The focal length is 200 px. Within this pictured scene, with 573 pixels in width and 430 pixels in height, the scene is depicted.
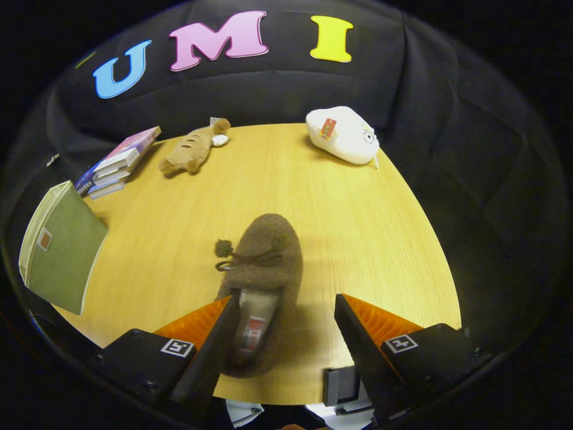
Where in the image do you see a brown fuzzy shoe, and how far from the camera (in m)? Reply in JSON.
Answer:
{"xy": [263, 262], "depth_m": 0.201}

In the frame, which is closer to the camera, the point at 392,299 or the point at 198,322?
the point at 198,322

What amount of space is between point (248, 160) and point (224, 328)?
1.439 feet

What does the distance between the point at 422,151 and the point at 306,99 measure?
522mm

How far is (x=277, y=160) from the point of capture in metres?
0.452

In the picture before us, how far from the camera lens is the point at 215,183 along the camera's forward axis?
406 mm

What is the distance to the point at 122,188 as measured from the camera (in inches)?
17.29

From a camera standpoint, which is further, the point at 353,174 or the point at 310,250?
the point at 353,174

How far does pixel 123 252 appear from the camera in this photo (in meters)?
0.286

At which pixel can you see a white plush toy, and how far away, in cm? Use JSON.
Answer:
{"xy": [342, 134], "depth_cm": 36.6}

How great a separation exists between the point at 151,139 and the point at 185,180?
0.940 feet

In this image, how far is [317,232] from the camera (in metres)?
0.295

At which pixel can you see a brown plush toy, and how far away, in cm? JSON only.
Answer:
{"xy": [193, 149], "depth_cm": 43.1}

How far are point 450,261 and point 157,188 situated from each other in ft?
3.559

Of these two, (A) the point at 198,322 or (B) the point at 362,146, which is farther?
(B) the point at 362,146

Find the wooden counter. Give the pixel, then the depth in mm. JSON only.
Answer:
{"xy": [366, 226], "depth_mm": 297}

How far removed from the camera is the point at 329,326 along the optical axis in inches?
7.59

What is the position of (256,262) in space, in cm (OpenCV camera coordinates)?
(-3.2, 5.8, 20.1)

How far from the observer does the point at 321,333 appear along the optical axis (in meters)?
0.187

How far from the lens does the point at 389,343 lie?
61mm

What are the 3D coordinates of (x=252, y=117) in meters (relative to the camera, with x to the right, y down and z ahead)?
(-0.131, -0.427, 0.658)

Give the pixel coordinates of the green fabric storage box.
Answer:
(61,250)
